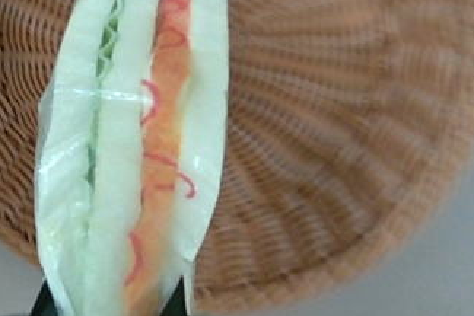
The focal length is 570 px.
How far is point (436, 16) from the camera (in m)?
0.263
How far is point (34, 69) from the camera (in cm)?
31.9
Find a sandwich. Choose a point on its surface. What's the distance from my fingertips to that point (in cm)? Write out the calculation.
Where the fingertips would meet: pixel (119, 289), depth ≈ 16.3 cm
Sandwich: pixel (129, 187), depth ≈ 14.0 cm
Ahead = object depth − fingertip depth = 14.0 − 16.3 = -2.3 cm
Right of the fingertips ≈ 0.4 cm
Down from the fingertips ≈ -3.3 cm
Straight-line distance = √(ahead² + right² + down²) = √((-2.3)² + 0.4² + (-3.3)²) = 4.0 cm
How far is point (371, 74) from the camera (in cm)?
29.8
